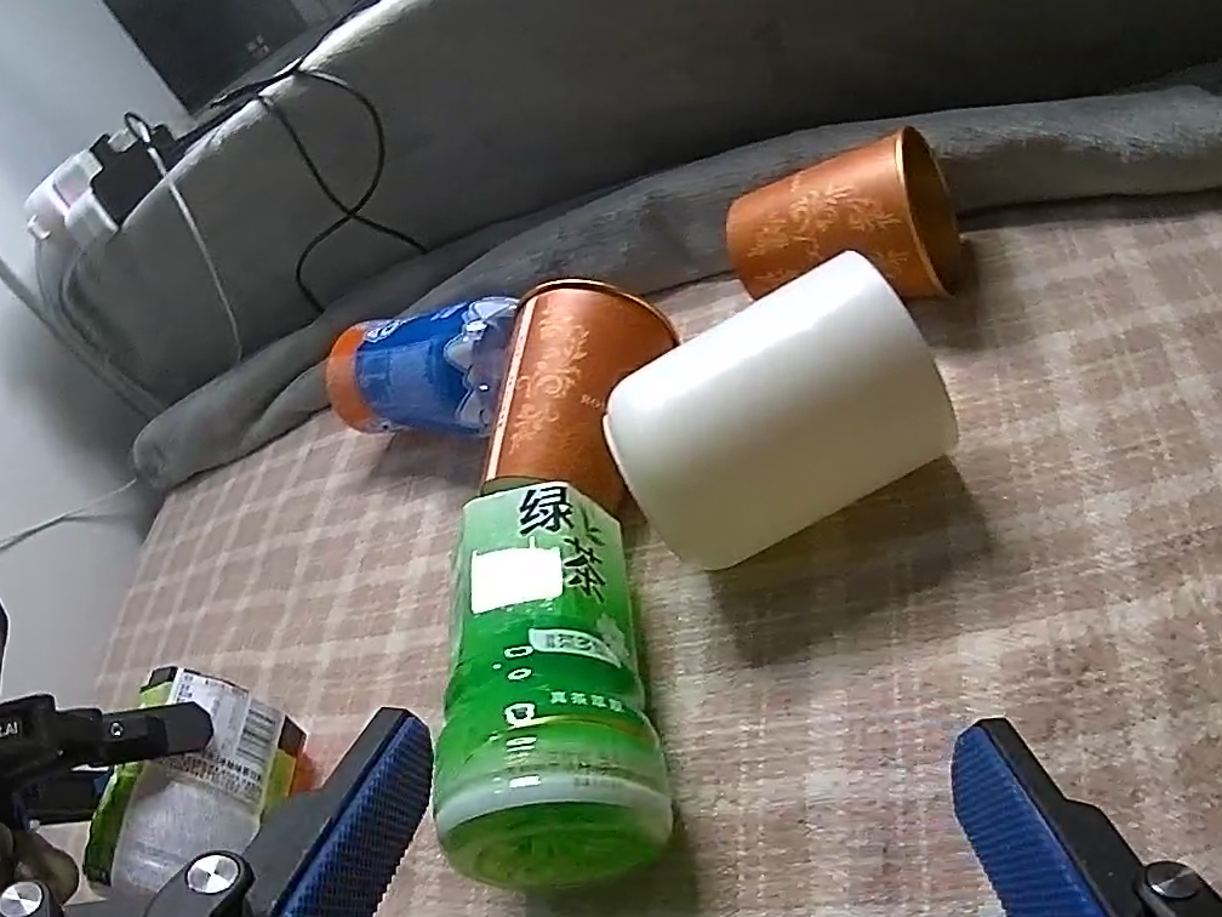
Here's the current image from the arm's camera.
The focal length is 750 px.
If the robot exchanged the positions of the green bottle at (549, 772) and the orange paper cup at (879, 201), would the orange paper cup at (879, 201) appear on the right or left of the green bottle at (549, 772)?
left
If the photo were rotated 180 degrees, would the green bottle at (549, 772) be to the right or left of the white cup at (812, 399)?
right
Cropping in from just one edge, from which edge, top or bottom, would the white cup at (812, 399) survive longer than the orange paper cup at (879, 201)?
top
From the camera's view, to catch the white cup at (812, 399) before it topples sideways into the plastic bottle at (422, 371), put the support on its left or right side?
left
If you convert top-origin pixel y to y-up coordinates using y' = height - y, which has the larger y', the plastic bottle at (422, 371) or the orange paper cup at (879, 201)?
the orange paper cup
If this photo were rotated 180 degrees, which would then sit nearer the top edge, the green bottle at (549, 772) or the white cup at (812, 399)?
the green bottle
